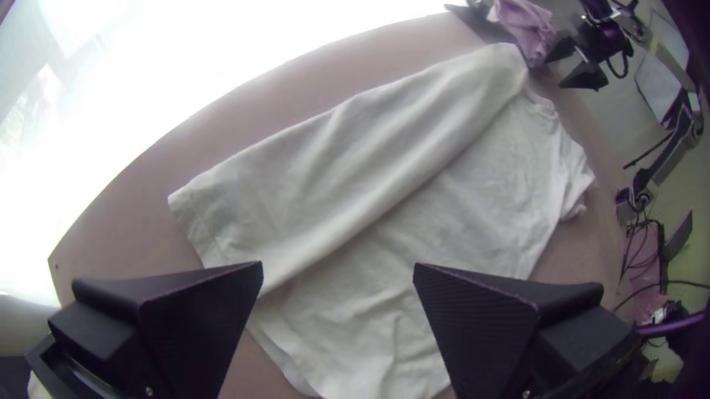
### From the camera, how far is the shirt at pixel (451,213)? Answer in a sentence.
The camera sees the shirt at pixel (451,213) at a depth of 258 millimetres.

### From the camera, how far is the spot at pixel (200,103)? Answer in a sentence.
The camera sees the spot at pixel (200,103) at a depth of 260 millimetres.

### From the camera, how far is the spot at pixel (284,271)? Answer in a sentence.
The camera sees the spot at pixel (284,271) at a depth of 217 millimetres.

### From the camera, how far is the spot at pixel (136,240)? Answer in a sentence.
The camera sees the spot at pixel (136,240) at a depth of 201 millimetres.

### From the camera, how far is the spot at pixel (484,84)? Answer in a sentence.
The camera sees the spot at pixel (484,84) at a depth of 348 millimetres.

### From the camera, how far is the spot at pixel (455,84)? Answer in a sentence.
The camera sees the spot at pixel (455,84) at a depth of 331 millimetres.

